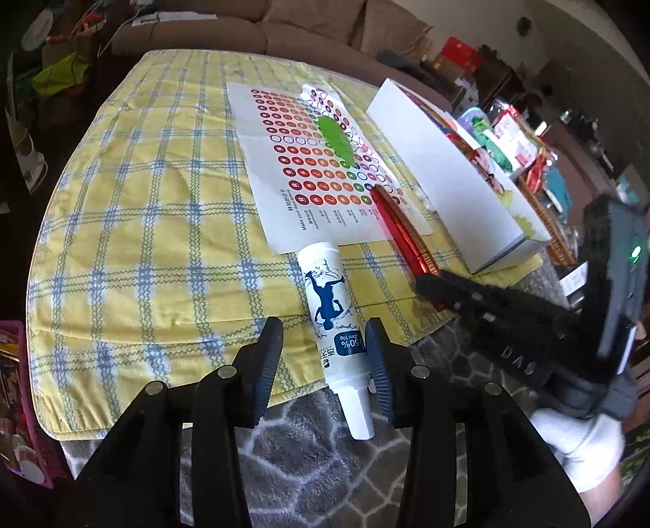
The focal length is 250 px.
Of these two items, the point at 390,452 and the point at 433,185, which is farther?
the point at 433,185

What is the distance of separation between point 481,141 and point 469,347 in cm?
60.7

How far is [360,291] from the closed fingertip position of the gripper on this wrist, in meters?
0.040

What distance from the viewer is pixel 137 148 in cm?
14.2

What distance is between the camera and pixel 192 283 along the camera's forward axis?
116mm

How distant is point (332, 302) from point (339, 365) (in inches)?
1.20

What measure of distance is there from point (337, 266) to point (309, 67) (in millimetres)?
481

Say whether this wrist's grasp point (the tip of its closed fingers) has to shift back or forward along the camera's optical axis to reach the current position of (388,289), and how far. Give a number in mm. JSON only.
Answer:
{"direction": "forward", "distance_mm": 38}

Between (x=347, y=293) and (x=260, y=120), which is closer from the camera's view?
(x=347, y=293)

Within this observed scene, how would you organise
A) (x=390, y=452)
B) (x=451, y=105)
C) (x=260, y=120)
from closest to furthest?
(x=390, y=452) → (x=260, y=120) → (x=451, y=105)

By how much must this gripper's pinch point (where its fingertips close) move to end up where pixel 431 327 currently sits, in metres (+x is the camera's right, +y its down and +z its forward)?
(0.080, 0.013, 0.037)

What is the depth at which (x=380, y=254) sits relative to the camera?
0.184 metres

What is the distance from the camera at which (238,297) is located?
0.124m

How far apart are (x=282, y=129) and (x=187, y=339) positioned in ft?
0.675

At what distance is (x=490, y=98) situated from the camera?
162.5 centimetres

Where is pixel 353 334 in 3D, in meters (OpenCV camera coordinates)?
(0.014, 0.033, 0.113)

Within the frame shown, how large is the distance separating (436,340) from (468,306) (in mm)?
53

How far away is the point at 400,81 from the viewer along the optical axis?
1.021 metres

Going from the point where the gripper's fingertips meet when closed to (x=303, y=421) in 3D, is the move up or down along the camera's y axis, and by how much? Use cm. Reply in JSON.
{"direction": "down", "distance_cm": 4.2}

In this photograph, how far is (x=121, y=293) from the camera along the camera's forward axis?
9.5cm

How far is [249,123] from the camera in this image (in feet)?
0.682

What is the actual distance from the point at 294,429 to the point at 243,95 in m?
0.314

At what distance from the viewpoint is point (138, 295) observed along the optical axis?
0.099 metres

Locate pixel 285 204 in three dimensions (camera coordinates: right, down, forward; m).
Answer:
(-0.026, -0.040, 0.171)

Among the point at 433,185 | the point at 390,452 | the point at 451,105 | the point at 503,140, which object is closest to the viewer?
the point at 390,452

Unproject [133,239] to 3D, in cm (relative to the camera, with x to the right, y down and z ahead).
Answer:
(-10.7, -1.3, 11.2)
